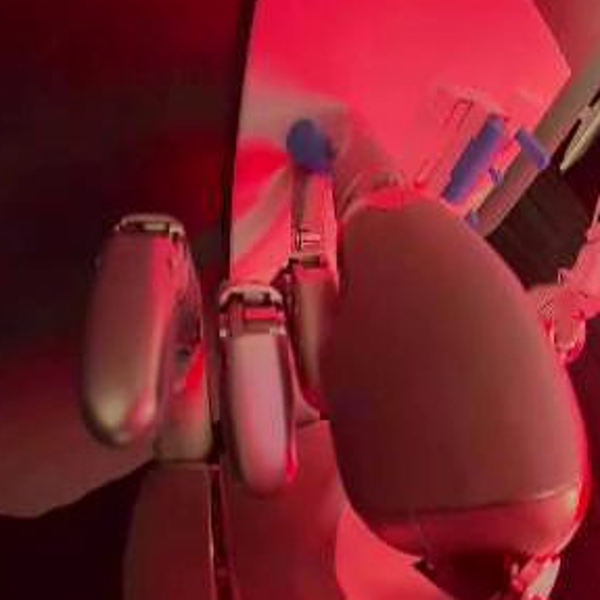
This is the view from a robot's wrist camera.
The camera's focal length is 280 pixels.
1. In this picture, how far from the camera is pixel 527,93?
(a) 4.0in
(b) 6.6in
b
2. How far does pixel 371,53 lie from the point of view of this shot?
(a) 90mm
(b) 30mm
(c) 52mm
a
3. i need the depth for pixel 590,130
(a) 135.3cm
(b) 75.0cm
b
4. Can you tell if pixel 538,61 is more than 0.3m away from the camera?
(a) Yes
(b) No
b
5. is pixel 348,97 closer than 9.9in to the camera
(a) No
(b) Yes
b
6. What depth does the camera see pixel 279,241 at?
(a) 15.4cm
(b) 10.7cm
a
